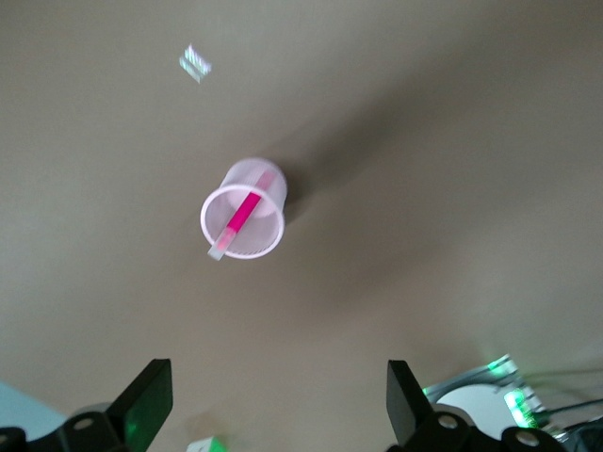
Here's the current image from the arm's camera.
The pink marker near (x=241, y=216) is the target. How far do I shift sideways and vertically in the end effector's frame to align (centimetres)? Left by 5.9 cm, then up by 5.7 cm.
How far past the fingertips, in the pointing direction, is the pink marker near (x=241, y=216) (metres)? 0.242 m.
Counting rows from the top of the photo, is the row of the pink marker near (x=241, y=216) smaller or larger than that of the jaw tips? Smaller.
